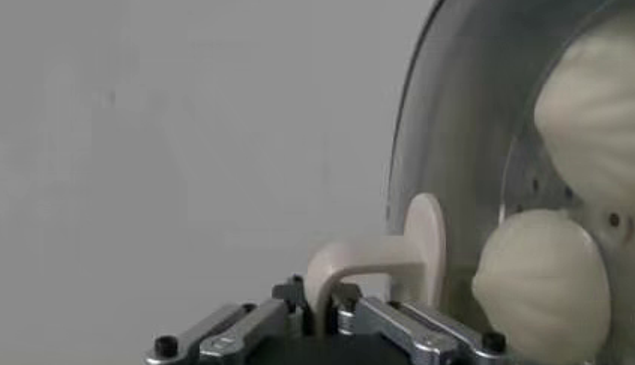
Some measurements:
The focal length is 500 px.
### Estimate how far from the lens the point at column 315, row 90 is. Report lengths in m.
0.512 meters

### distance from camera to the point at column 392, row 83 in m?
0.522 meters

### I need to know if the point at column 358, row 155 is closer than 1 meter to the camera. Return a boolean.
True

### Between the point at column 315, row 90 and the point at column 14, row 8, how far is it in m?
0.312 meters

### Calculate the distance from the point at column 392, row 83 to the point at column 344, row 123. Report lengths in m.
0.066 meters

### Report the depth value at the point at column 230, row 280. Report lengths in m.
0.507 meters

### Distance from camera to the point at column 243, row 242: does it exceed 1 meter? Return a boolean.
False

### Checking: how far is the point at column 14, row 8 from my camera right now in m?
0.467 meters

